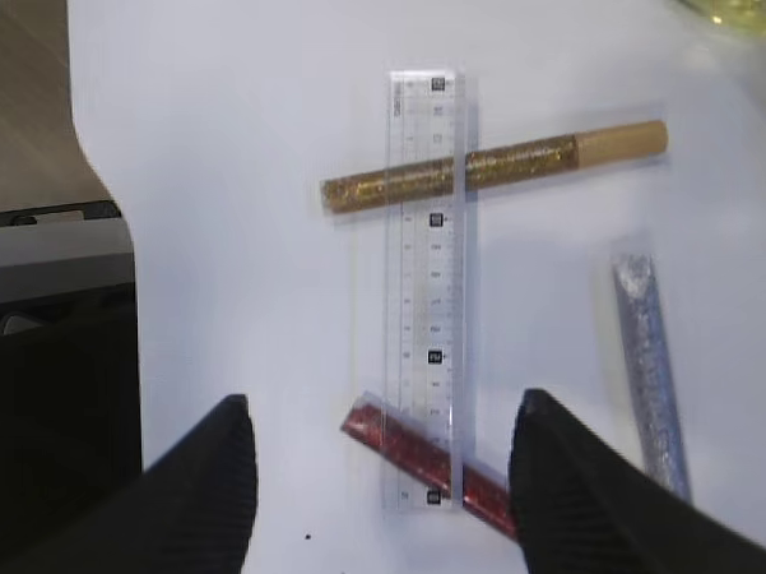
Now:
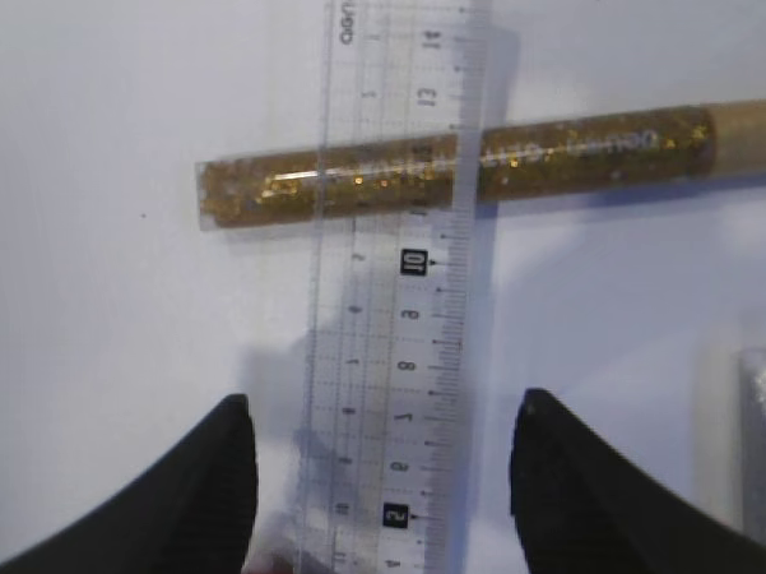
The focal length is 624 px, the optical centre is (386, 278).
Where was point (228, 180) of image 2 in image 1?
[339, 188]
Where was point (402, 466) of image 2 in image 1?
[436, 328]
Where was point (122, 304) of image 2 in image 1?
[278, 262]
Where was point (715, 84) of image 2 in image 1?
[581, 125]
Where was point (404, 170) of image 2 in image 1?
[429, 175]
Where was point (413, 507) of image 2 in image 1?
[444, 350]
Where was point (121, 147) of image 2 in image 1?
[277, 179]
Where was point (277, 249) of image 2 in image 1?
[362, 226]
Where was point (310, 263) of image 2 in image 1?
[380, 231]
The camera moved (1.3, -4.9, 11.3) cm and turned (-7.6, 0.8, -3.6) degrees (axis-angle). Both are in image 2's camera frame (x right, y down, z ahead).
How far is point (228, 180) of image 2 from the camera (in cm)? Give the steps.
Same point in image 1: (339, 188)
Lens distortion: small
With the camera's turn undone = (339, 188) rotated by (7.6, -0.8, 3.6) degrees = (337, 98)
Shift in x = 337 - 228 = 109 px
Pixels from centre = 337 - 386 = -49 px
Depth = (focal length * move right - pixels from centre * move ahead) / shift = (624 * 1.3 - (-49) * 11.3) / 109 = (811.2 - (-553.7)) / 109 = 1364.9 / 109 = 12.5 cm
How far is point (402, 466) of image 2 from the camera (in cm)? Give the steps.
Same point in image 1: (436, 328)
Lens distortion: small
With the camera's turn undone = (436, 328) rotated by (7.6, -0.8, 3.6) degrees = (427, 248)
Shift in y = 248 - 466 = -218 px
Pixels from centre = 248 - 278 = -30 px
Depth = (focal length * move down - pixels from centre * move ahead) / shift = (624 * (-4.9) - (-30) * 11.3) / (-218) = (-3057.6 - (-339)) / (-218) = -2718.6 / (-218) = 12.5 cm
